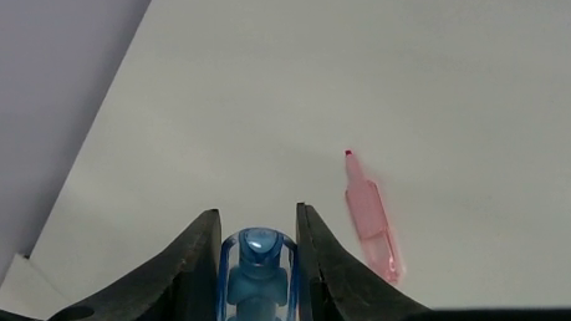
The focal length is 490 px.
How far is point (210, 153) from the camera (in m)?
0.515
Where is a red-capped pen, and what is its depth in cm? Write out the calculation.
Position in the image: (366, 208)
Opposite edges: (353, 222), (385, 212)
Size in the image = √((385 - 353)² + (222 - 212)²) = 34 px
Real size ≈ 2.7 cm
Depth = focal length × real size / size in the image = 490 × 2.7 / 34 = 38.9 cm
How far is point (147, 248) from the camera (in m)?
0.526
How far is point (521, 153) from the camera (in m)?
0.343
